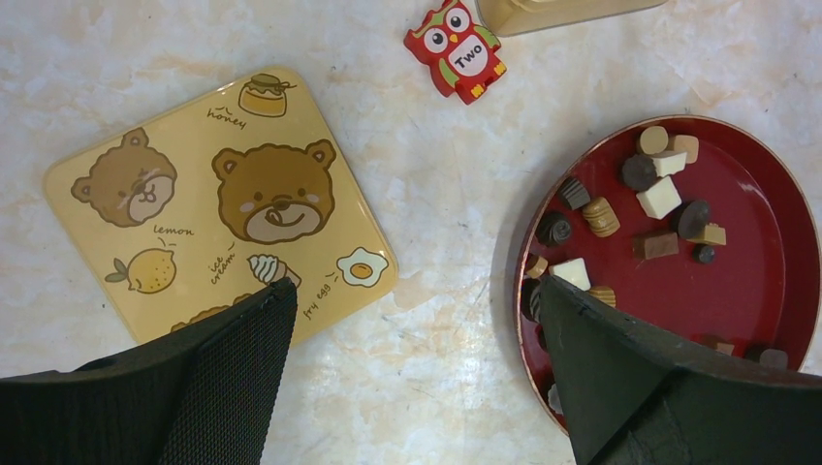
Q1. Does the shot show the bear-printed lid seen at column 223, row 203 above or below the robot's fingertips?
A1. above

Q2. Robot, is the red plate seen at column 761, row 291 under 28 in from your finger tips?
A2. yes

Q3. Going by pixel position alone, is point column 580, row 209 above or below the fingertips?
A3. above

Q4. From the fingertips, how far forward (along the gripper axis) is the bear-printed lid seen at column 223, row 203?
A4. 4.6 in

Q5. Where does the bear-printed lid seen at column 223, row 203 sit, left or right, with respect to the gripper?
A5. left

